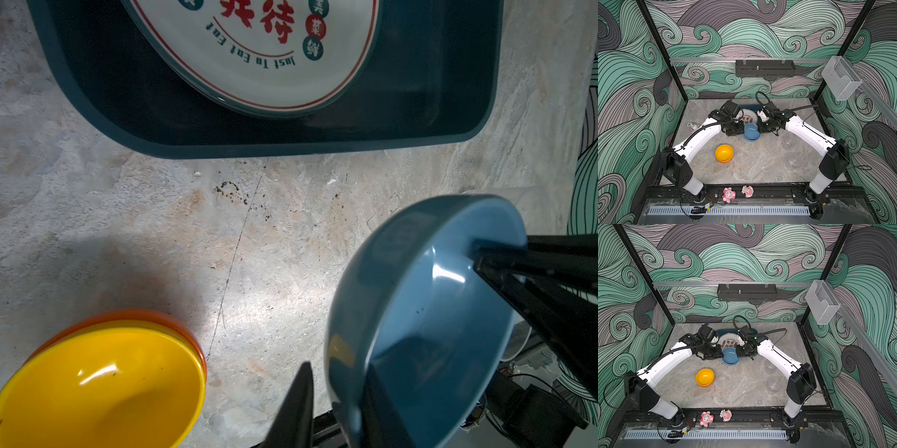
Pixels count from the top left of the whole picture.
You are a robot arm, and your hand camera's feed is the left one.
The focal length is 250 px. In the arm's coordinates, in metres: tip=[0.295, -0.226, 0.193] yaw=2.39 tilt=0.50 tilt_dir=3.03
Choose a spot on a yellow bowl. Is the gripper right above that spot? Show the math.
Yellow bowl: pixel (99, 387)
Where the gripper would land: (329, 375)
Offset right in the image: about -0.132 m
Offset up in the image: about -0.086 m
Image right, in the arm's axes = (cos(yaw), sin(yaw)) = (cos(2.39), sin(2.39)) = (-0.731, 0.683)
Image up, in the arm's axes = (-sin(yaw), cos(yaw)) = (-0.683, -0.731)
Move = offset right * image right + offset up * image up = -0.132 * (-0.731, 0.683) + (-0.086) * (-0.683, -0.731) = (0.155, -0.027) m
Goal = tip + move = (0.295, -0.226) + (0.155, -0.027) = (0.450, -0.253) m
Distance to move = sqrt(0.155^2 + (-0.027)^2) = 0.157 m
Lined up (within 0.02 m)? 0.157 >= 0.02, so no
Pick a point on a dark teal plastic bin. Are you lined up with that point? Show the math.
Dark teal plastic bin: pixel (328, 150)
Where the gripper would land: (329, 375)
Offset right in the image: about 0.048 m
Offset up in the image: about 0.090 m
Image right, in the arm's axes = (cos(yaw), sin(yaw)) = (cos(2.39), sin(2.39)) = (-0.731, 0.683)
Image up, in the arm's axes = (-sin(yaw), cos(yaw)) = (-0.683, -0.731)
Move = offset right * image right + offset up * image up = 0.048 * (-0.731, 0.683) + 0.090 * (-0.683, -0.731) = (-0.097, -0.033) m
Goal = tip + move = (0.295, -0.226) + (-0.097, -0.033) = (0.198, -0.259) m
Distance to move = sqrt((-0.097)^2 + (-0.033)^2) = 0.102 m
Lined up (within 0.02 m)? 0.102 >= 0.02, so no
